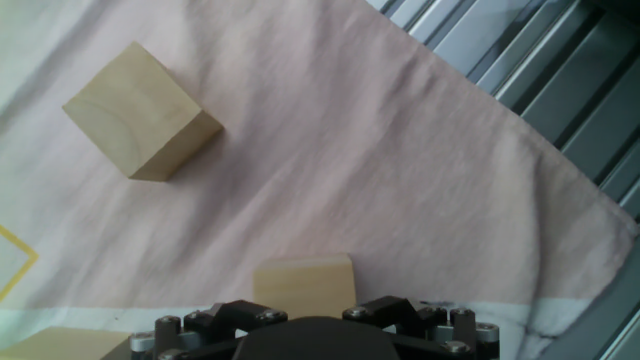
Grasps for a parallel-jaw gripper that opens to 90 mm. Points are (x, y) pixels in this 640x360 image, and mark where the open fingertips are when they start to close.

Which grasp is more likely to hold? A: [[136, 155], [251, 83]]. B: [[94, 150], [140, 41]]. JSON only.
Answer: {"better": "B", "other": "finger_hits_object"}

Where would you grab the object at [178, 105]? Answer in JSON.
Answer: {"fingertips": [[104, 162], [196, 74]]}

